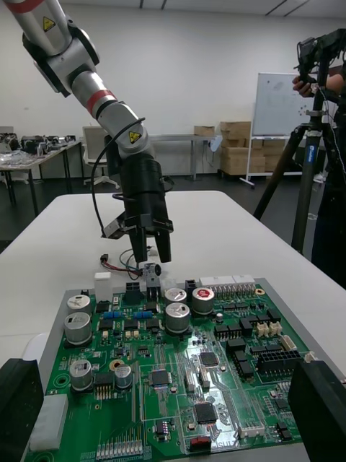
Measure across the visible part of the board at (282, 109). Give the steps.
Actual size ≈ 90.2 cm
Endpoints: (282, 135), (283, 74)
Size in the image = √((283 − 282)² + (135 − 74)²) = 61 px
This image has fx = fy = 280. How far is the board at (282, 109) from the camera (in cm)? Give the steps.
Distance = focal length × actual size / size in the image = 280 × 90.2 / 61 = 414.0 cm
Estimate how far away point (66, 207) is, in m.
1.039
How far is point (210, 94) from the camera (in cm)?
503.4
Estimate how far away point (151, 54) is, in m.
4.706
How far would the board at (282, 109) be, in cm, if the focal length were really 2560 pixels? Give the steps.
Distance = focal length × actual size / size in the image = 2560 × 90.2 / 61 = 3785.4 cm
